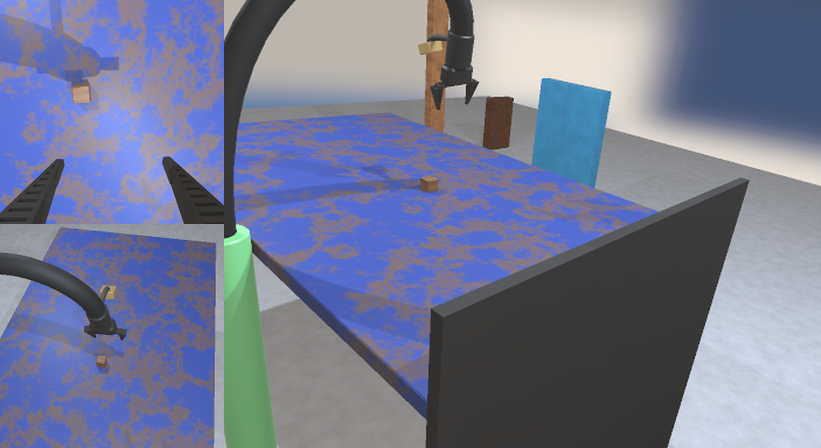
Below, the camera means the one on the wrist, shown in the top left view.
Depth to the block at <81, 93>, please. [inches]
That's 11.0 in.
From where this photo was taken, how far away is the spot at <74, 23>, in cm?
It's about 27.6 cm away.
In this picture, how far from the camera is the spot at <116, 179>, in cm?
Somewhere near 37.2 cm.
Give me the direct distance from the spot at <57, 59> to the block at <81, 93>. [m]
0.080 m
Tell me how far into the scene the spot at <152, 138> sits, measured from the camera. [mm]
It's roughly 353 mm from the lens.
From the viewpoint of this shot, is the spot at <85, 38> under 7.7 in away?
no
